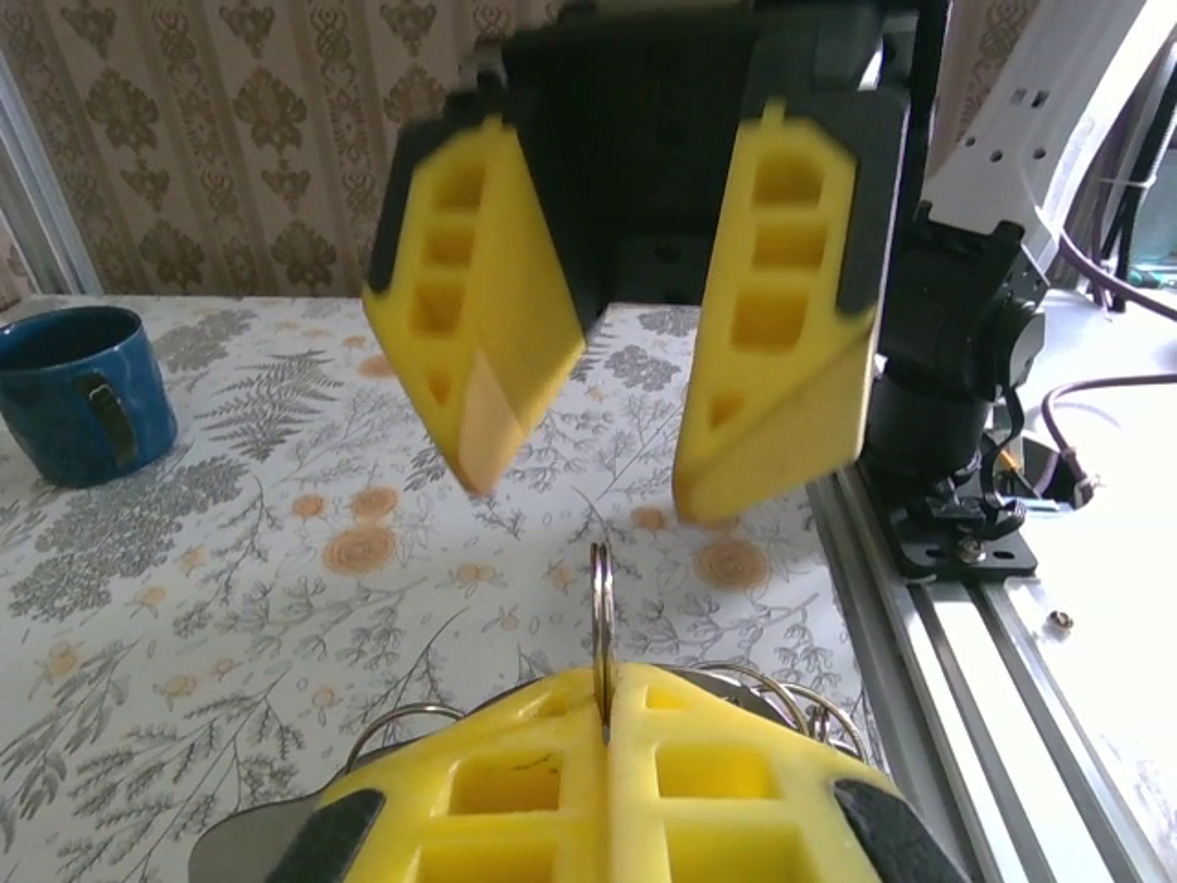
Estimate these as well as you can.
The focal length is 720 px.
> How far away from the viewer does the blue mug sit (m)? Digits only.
0.403
